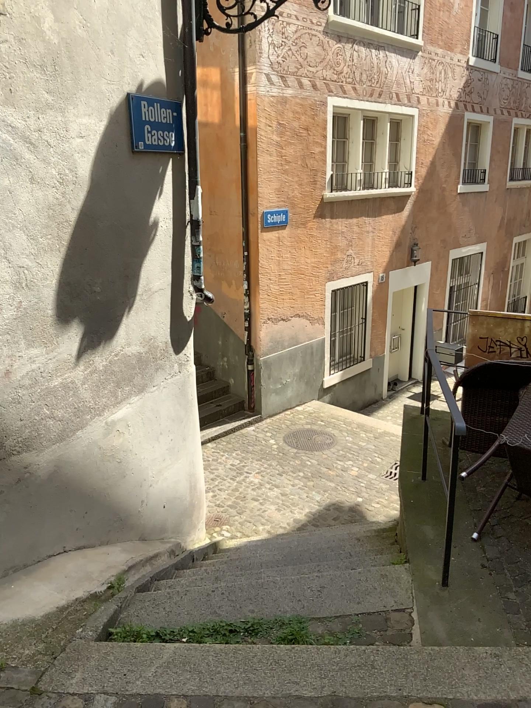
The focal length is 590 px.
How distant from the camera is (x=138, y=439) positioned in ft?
12.3

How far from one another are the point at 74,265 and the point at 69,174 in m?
0.44

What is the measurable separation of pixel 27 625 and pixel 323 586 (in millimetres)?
1376

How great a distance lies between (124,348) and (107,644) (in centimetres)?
165

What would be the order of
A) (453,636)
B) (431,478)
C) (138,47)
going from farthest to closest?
(431,478), (138,47), (453,636)

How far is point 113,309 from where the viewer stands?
333 centimetres

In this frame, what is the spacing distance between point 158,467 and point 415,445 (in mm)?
1881

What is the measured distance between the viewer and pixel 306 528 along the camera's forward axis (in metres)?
4.50

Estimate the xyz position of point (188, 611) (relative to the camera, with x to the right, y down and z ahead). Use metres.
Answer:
(-0.37, 1.21, 2.76)

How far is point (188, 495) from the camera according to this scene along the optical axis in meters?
4.36

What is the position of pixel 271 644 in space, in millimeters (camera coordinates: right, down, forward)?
(19, 1224, 2465)

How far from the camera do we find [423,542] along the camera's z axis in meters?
3.33

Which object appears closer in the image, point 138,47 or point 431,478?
point 138,47

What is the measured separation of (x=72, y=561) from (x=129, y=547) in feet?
1.46

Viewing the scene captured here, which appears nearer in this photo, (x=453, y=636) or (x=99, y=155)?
(x=453, y=636)

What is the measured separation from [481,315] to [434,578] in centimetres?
239

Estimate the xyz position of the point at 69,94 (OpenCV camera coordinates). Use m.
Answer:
(-0.94, -1.23, 2.82)

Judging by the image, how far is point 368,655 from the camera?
7.56 ft

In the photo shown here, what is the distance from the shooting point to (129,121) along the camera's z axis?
10.6ft

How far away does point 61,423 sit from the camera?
10.1 feet

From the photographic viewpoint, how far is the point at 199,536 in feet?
14.6

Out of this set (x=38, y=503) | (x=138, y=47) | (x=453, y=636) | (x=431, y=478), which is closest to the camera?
(x=453, y=636)
